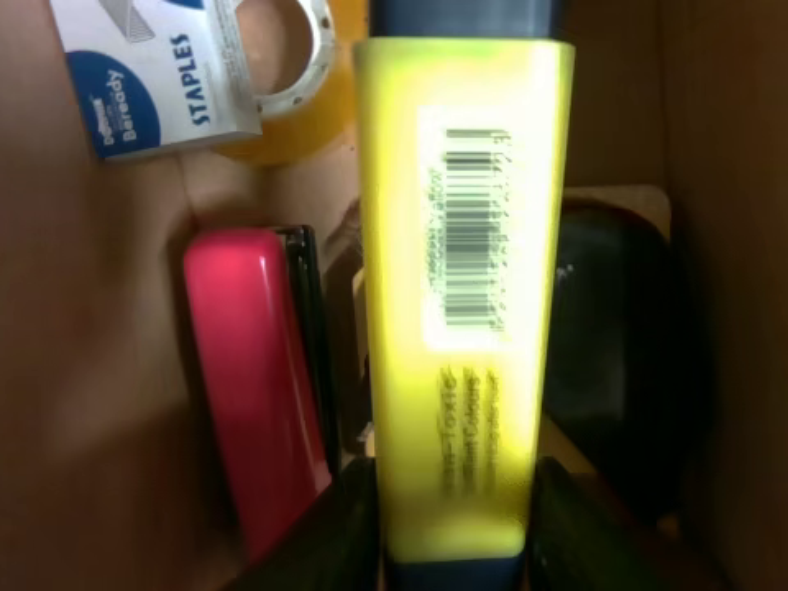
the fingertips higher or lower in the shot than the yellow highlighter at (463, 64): lower
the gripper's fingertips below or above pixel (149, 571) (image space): above
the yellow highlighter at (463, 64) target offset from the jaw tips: 0.2 cm to the right, 6.9 cm up and 0.7 cm back
